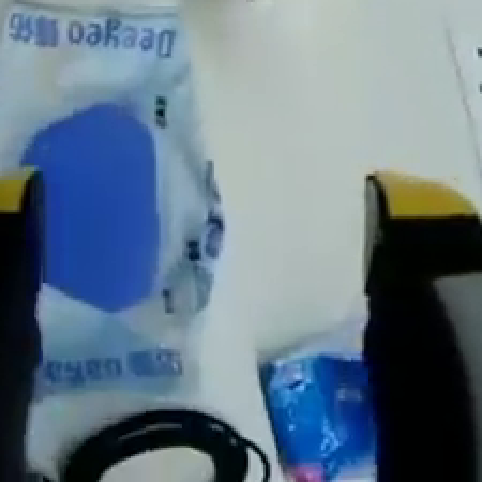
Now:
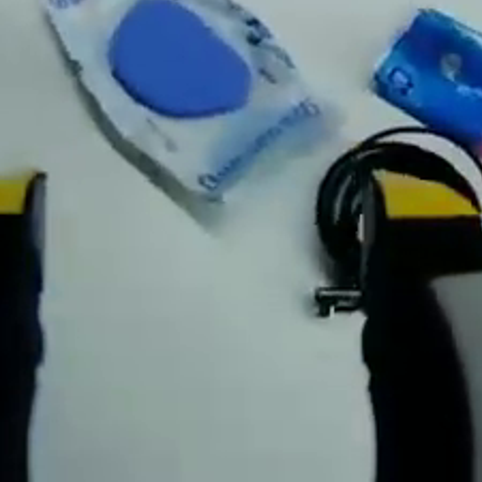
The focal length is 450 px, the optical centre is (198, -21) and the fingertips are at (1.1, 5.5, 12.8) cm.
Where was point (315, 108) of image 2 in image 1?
[180, 366]
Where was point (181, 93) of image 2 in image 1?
[65, 257]
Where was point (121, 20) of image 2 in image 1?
[71, 113]
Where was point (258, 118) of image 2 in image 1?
[112, 338]
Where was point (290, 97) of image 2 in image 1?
[165, 338]
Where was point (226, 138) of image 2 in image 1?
[64, 335]
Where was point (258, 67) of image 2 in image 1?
[166, 284]
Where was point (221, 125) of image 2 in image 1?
[73, 317]
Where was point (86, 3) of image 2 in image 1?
[51, 55]
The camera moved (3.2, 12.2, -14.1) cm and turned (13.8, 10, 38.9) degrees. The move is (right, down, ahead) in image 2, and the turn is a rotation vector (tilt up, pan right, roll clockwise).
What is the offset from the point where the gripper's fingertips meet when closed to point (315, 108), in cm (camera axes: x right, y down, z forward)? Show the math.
Same point in image 1: (180, 366)
Lens distortion: too large to triangulate
Estimated depth: about 26.2 cm
Right of the camera: about 7.2 cm
Down from the camera: about 7.9 cm
Offset = (right, down, depth) - fingertips = (7.2, 7.9, 26.2) - (1.1, 5.5, 12.8) = (6.1, 2.4, 13.4) cm
Between the fingers? no
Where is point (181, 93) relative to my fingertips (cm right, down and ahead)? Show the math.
Same point in image 1: (65, 257)
Lens distortion: too large to triangulate
Estimated depth: about 27.5 cm
Right of the camera = (x - centre x) * depth / focal length = (181 - 198) * 27.5 / 450 = -1.0 cm
Down from the camera = (y - centre y) * depth / focal length = (93 - (-21)) * 27.5 / 450 = 7.0 cm
Offset = (right, down, depth) - fingertips = (-1.0, 7.0, 27.5) - (1.1, 5.5, 12.8) = (-2.1, 1.5, 14.7) cm
Between the fingers? no
